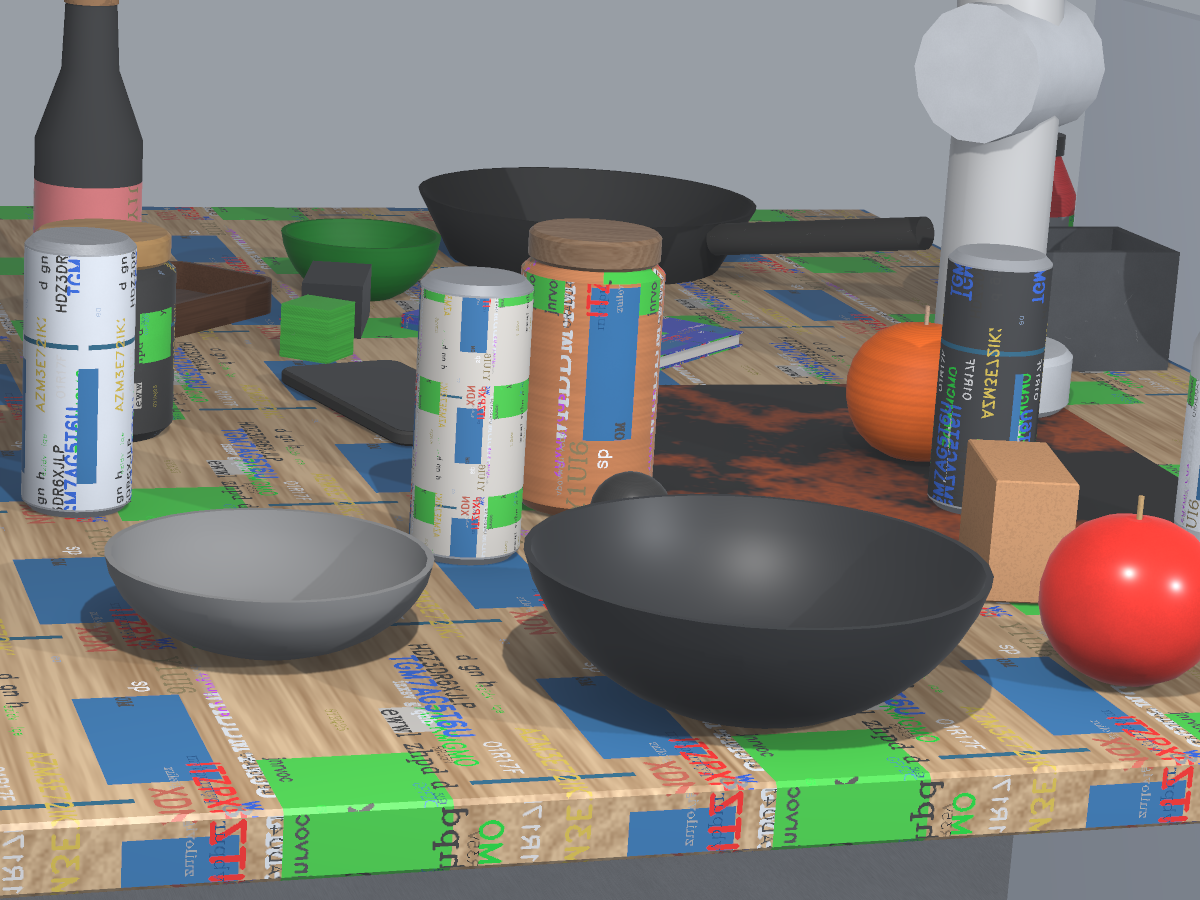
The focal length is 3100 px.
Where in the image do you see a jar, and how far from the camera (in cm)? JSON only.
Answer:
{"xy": [591, 357], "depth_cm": 151.4}

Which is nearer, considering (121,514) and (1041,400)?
(121,514)

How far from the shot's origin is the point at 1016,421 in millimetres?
1574

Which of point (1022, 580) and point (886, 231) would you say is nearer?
point (1022, 580)

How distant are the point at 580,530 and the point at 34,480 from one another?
1.002 feet

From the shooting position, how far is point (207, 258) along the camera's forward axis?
6.971ft

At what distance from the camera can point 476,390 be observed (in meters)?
1.43

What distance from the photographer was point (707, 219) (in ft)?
7.39

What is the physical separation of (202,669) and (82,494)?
227mm

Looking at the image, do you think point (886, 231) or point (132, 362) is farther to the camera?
point (886, 231)

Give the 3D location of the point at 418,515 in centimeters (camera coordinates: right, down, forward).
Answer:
(-8.5, 3.1, 145.7)

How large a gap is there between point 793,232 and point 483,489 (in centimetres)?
67.4

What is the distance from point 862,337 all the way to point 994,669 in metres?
0.67

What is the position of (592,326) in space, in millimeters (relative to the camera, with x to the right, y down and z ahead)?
(-4, -60, 1510)

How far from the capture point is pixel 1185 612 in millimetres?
1304

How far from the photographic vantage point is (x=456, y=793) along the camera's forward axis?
1167mm

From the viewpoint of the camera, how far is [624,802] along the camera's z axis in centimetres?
118.0

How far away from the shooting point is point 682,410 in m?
1.77

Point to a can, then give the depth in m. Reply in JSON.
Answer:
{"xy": [471, 413], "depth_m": 1.433}
